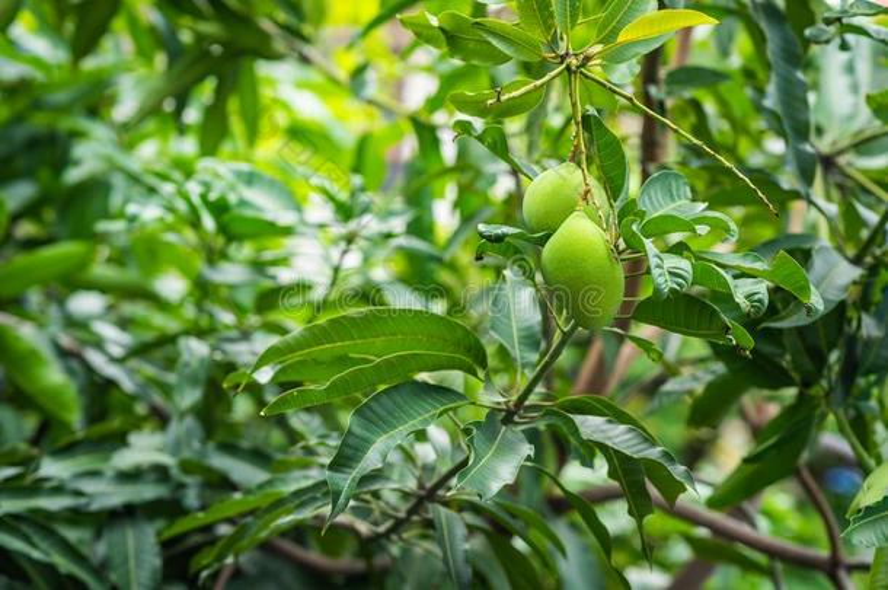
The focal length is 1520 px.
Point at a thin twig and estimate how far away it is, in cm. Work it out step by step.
Location: (680, 133)
Opposite edges: (580, 70), (779, 214)
Size in pixels = √((779 − 580)² + (214 − 70)²) = 246 px
True size ≈ 19.0 cm
Depth = focal length × true size / size in pixels = 1520 × 19.0 / 246 = 117.4 cm
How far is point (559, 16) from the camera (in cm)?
118.4
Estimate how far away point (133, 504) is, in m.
1.728
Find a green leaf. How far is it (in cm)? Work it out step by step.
Location: (376, 337)
Opposite edges: (256, 360), (472, 334)
Size in pixels = √((472 − 256)² + (360 − 334)²) = 218 px
True size ≈ 18.4 cm
Depth = focal length × true size / size in pixels = 1520 × 18.4 / 218 = 128.3 cm
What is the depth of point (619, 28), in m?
1.195
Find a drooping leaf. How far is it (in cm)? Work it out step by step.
Location: (370, 379)
Opposite edges: (262, 410), (466, 357)
Size in pixels = √((466 − 262)² + (410 − 357)²) = 211 px
True size ≈ 17.5 cm
Depth = focal length × true size / size in pixels = 1520 × 17.5 / 211 = 126.1 cm
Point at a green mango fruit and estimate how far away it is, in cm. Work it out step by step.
Location: (584, 271)
Opposite edges: (568, 217), (600, 328)
Size in pixels = √((600 − 568)² + (328 − 217)²) = 116 px
True size ≈ 8.5 cm
Depth = focal length × true size / size in pixels = 1520 × 8.5 / 116 = 111.4 cm
